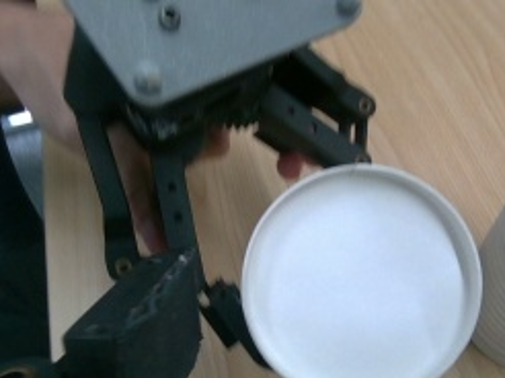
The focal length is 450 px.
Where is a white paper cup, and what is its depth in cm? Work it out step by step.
Location: (360, 274)
Endpoints: (243, 284), (481, 284)
Size in the image = 481 − 243 = 238 px
Physical size ≈ 8.0 cm
Depth = focal length × physical size / size in the image = 450 × 8.0 / 238 = 15.1 cm
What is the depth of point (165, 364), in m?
0.078
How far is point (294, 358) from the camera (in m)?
0.145
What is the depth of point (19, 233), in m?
0.479
